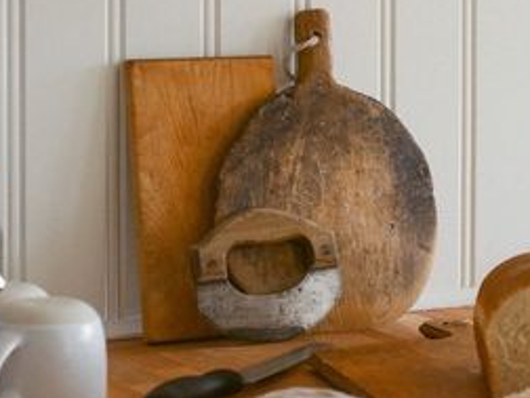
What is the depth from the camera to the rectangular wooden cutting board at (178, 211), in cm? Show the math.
Opposite edges: (190, 58), (199, 341)
Real size across the line of sight ≈ 33.5 cm
Size in the image = √((199 - 190)² + (341 - 58)²) = 283 px
Focal length ≈ 1820 px
Depth = focal length × real size / size in the image = 1820 × 33.5 / 283 = 215.4 cm
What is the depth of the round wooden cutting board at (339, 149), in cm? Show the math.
Opposite edges: (328, 16), (331, 326)
Real size across the line of sight ≈ 37.9 cm
Size in the image = √((331 - 328)² + (326 - 16)²) = 310 px
Depth = focal length × real size / size in the image = 1820 × 37.9 / 310 = 222.5 cm
